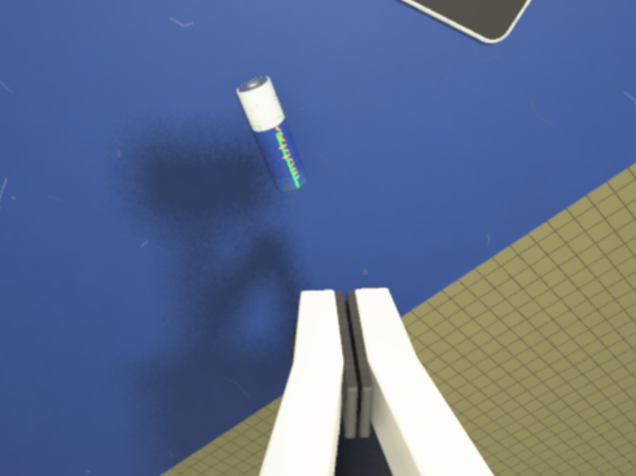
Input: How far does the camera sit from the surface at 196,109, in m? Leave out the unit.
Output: 0.341
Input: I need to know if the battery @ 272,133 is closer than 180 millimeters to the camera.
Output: no
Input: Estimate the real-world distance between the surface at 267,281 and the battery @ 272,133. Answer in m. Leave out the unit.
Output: 0.134
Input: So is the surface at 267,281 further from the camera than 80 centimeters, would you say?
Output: no
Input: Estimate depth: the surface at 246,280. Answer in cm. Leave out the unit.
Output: 42.1
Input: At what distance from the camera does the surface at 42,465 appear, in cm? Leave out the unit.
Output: 55.2
